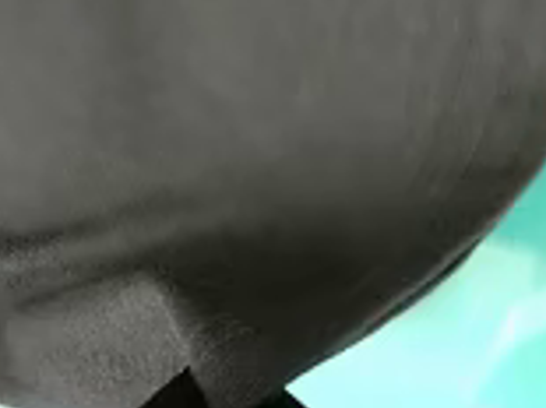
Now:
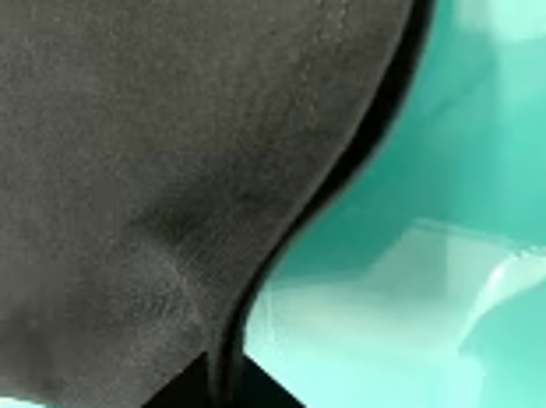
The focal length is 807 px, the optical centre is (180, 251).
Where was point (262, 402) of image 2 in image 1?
on the gripper
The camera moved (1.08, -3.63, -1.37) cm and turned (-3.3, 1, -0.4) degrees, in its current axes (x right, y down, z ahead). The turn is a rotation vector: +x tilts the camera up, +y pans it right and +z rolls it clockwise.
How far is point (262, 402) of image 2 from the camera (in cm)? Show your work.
Match in image 1: it moves with the camera, so can't triangulate
Estimated depth ≈ 13.6 cm
